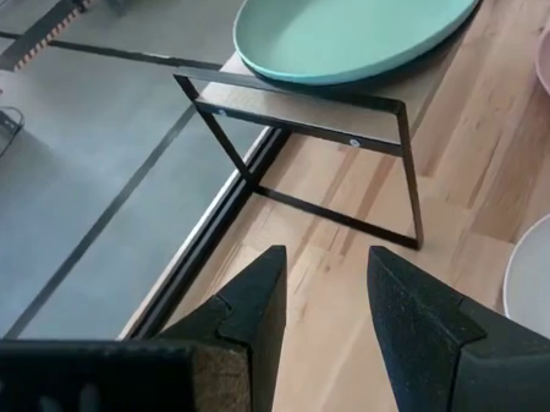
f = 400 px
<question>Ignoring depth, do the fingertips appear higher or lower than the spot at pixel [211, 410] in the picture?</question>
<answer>higher</answer>
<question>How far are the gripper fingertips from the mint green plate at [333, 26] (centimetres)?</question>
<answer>27.1 centimeters</answer>
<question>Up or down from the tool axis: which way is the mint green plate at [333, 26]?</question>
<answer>up</answer>
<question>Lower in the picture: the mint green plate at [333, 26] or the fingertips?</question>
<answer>the fingertips</answer>
